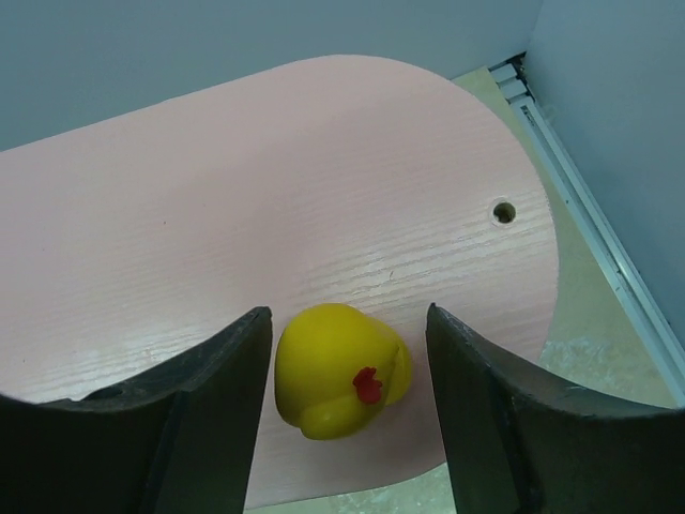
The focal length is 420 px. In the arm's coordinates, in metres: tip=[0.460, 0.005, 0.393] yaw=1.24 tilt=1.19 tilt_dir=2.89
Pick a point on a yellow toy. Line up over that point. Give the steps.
Yellow toy: pixel (344, 364)
Spot straight below the gripper: (347, 314)
Gap right in the image ≈ 0.006 m
Gap up in the image ≈ -0.020 m
Image right, in the arm's axes = (cos(yaw), sin(yaw)) = (cos(1.24), sin(1.24)) = (0.325, 0.946)
Image up, in the arm's axes = (-sin(yaw), cos(yaw)) = (-0.946, 0.325)
Move = gap right × image right + gap up × image up = 0.006 × (0.325, 0.946) + (-0.020) × (-0.946, 0.325) = (0.021, -0.001) m
Target = tip + move = (0.460, 0.005) + (0.021, -0.001) = (0.481, 0.004) m
Length of the move = √(0.021² + (-0.001)²) = 0.021 m
Lined up before the move (within 0.02 m)? 0.021 ≥ 0.02, so no
